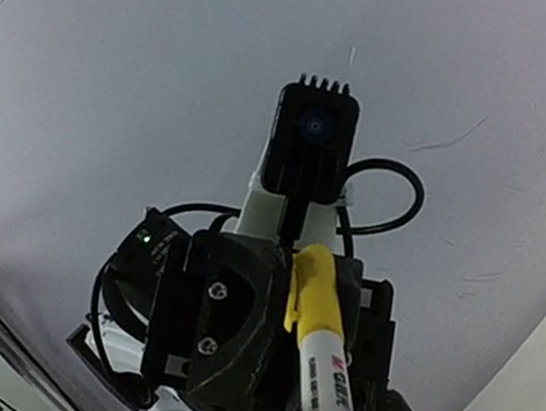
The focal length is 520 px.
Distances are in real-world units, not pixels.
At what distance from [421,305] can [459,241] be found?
4.24 inches

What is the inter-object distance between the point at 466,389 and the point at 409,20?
556 mm

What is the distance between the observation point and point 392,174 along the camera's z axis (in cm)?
71.2

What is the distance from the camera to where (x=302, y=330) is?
123mm

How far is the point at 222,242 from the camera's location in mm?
199

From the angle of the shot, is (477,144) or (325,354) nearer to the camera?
(325,354)

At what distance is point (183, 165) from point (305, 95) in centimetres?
53.2

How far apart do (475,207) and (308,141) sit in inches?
21.72

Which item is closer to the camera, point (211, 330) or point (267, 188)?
point (211, 330)

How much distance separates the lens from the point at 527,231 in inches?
27.53

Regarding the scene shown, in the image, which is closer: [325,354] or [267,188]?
[325,354]

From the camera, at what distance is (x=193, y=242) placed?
20.9cm

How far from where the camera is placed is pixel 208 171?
732mm

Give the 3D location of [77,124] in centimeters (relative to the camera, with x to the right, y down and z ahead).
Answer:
(-29.7, -11.7, 74.5)

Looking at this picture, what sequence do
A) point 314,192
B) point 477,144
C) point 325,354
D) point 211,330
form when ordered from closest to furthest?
point 325,354 → point 211,330 → point 314,192 → point 477,144

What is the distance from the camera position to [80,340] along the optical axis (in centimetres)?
51.5

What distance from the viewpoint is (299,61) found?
713mm

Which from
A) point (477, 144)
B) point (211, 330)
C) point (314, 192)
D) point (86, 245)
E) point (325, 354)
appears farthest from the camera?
point (86, 245)

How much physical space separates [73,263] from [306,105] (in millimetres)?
638

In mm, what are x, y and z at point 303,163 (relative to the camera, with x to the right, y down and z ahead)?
(14, -18, 228)

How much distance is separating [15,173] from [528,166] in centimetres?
78.4

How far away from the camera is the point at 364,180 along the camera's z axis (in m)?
0.717

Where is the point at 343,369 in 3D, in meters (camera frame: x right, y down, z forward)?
(0.015, 0.035, 0.108)
